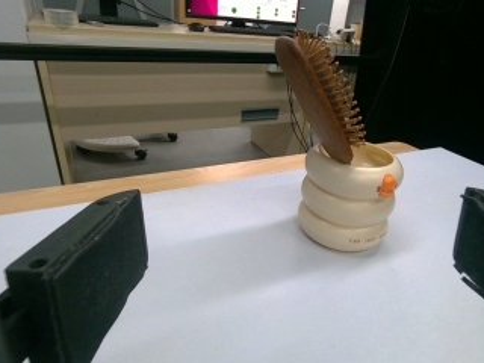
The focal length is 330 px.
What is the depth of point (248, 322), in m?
0.263
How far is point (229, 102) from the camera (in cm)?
155.5
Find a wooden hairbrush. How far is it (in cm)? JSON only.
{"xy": [315, 74], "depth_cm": 26.6}
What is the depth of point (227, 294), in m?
0.289
